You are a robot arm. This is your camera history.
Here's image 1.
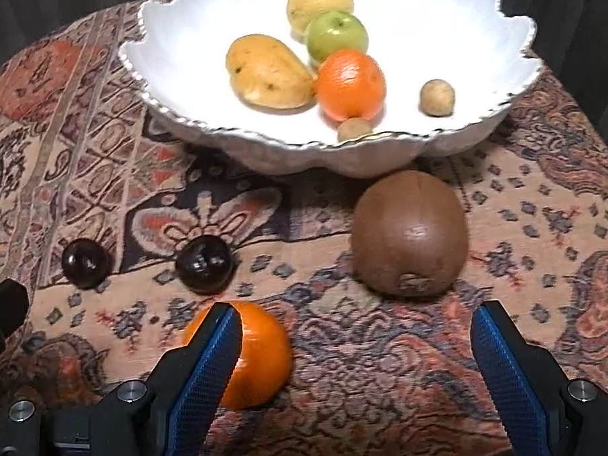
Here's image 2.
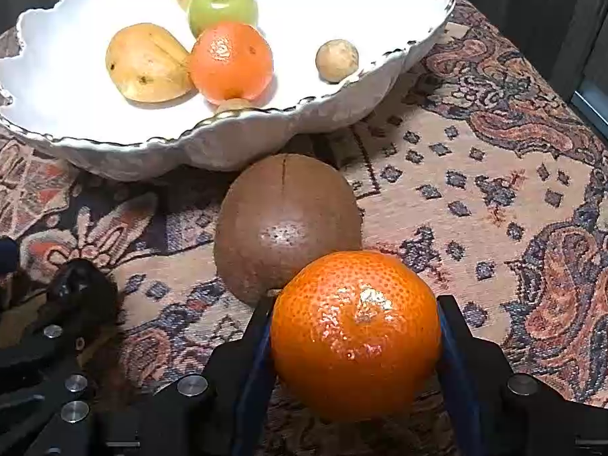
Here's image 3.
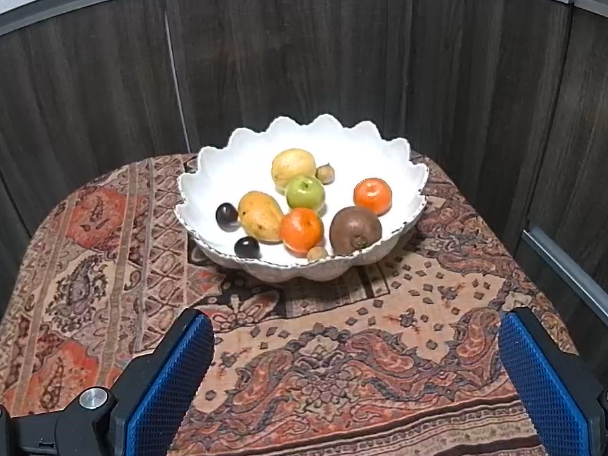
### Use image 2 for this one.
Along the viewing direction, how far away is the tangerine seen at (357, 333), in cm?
It's 9 centimeters away.

